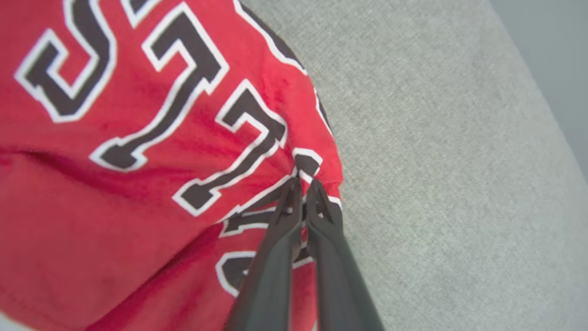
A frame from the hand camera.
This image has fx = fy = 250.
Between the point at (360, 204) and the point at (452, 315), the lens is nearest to the point at (360, 204).
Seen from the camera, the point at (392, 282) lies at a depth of 15.2 cm.
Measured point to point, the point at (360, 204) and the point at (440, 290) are 8.8 cm apart.
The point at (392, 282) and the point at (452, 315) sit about 5.9 cm from each other.
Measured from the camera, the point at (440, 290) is 16.3 cm away.
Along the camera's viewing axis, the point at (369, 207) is 14.4 cm out.
